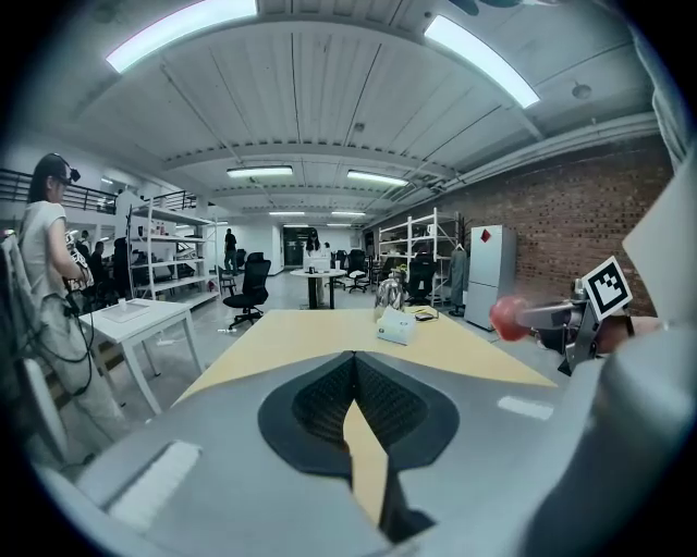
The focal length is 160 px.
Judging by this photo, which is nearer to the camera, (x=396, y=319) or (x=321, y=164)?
(x=396, y=319)

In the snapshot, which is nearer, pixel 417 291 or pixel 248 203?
pixel 417 291

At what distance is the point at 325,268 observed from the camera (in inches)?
106.15

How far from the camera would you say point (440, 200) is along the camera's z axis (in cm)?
334.6

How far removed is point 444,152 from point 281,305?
4.08 meters

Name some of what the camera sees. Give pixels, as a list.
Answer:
- apple (509, 319)

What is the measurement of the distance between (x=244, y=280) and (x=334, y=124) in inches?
101.07

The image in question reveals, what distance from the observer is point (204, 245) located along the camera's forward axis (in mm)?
3010

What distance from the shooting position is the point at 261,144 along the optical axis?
1958 millimetres

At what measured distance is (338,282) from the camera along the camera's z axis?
5.09 metres

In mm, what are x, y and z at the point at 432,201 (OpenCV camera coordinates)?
(2007, -1795, 3586)

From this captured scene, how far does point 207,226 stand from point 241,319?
2660 mm

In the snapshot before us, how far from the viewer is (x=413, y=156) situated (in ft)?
7.91

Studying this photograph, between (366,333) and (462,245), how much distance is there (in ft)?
10.22

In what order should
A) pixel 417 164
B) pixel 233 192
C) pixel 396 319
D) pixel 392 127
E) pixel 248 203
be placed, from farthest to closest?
pixel 248 203 → pixel 233 192 → pixel 417 164 → pixel 392 127 → pixel 396 319

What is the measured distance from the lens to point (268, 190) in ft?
12.09

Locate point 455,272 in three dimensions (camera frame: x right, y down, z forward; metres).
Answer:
(1.786, -0.039, 2.522)

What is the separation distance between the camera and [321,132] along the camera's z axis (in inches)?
73.61
